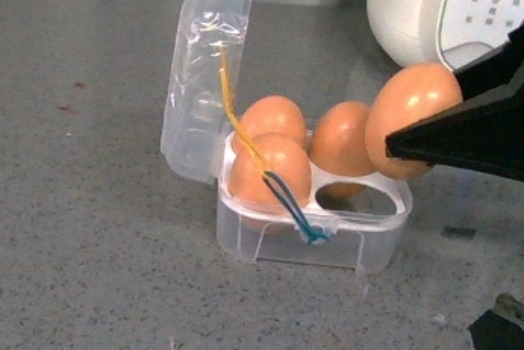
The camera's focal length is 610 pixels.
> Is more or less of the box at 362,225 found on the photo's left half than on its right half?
less
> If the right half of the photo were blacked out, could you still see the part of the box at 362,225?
no
